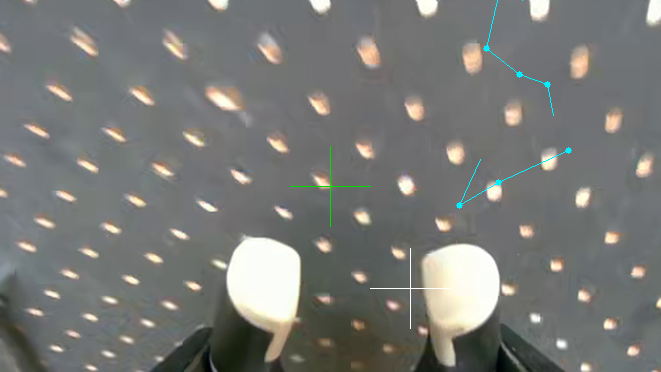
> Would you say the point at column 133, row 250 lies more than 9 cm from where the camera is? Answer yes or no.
yes
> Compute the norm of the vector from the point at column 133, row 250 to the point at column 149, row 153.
4.8 cm
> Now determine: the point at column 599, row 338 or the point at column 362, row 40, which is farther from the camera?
Farther: the point at column 599, row 338
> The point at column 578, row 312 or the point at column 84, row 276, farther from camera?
The point at column 84, row 276 is the more distant one.
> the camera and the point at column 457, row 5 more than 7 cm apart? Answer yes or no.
yes
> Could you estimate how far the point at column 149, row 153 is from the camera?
About 15.5 cm from the camera.
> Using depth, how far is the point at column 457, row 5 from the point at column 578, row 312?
My estimate is 12.3 cm.
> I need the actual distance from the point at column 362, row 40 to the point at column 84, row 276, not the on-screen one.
The distance is about 15.7 cm.
